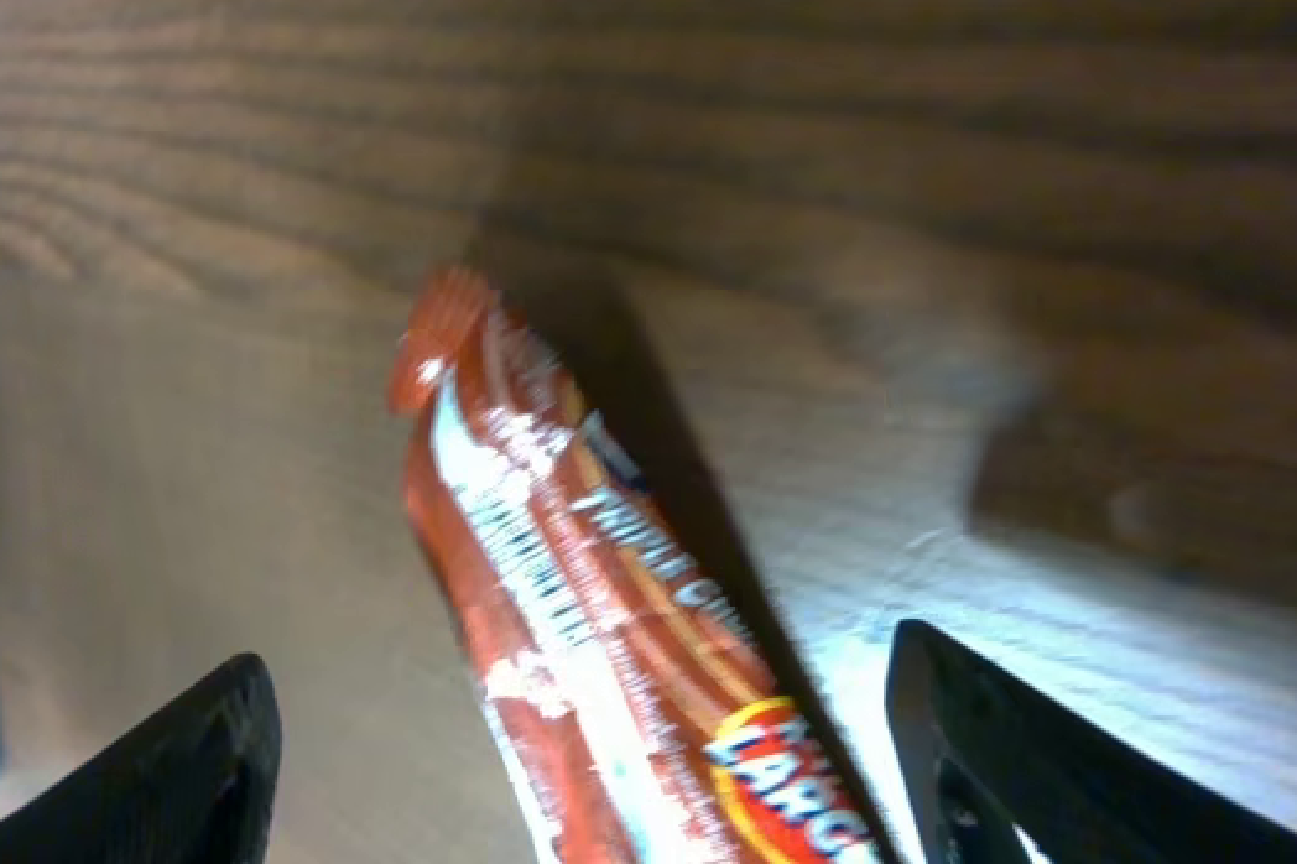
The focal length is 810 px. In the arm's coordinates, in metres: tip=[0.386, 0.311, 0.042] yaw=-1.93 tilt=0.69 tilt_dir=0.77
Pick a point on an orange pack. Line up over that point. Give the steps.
Orange pack: pixel (669, 768)
Spot straight below the gripper: (680, 627)
Offset right in the image ≈ 0.000 m
Offset up in the image ≈ -0.021 m
Image right, in the arm's axes = (cos(yaw), sin(yaw)) = (cos(-1.93), sin(-1.93)) = (-0.352, -0.936)
Image up, in the arm's axes = (-sin(yaw), cos(yaw)) = (0.936, -0.352)
Move = offset right × image right + offset up × image up = 0.000 × (-0.352, -0.936) + (-0.021) × (0.936, -0.352) = (-0.020, 0.007) m
Goal = tip + move = (0.386, 0.311) + (-0.020, 0.007) = (0.366, 0.318) m
Distance to move = √((-0.020)² + 0.007²) = 0.021 m
Lined up already (within 0.02 m)? 0.021 ≥ 0.02, so no
